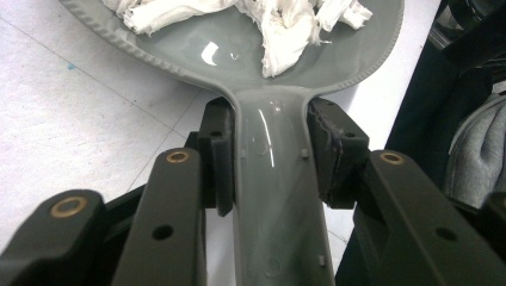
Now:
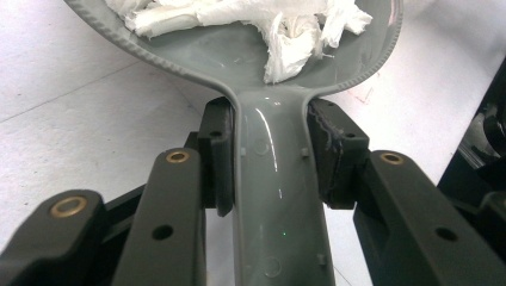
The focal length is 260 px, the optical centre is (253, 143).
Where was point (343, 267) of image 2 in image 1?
hidden
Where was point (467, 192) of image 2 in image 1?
[435, 80]
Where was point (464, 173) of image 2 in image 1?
[432, 59]
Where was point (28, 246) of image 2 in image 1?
on the gripper
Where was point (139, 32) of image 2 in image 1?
moved
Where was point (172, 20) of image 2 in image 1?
moved
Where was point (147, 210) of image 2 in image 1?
on the gripper
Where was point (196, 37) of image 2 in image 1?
moved
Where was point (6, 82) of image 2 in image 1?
out of view
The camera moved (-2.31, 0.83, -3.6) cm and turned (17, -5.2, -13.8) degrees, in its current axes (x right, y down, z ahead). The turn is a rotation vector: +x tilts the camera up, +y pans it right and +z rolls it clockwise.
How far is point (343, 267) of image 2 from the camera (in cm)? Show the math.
Match in image 1: hidden, so can't triangulate
Depth ≈ 15.1 cm
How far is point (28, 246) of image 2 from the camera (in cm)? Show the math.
Match in image 1: it moves with the camera, so can't triangulate
Depth ≈ 4.5 cm
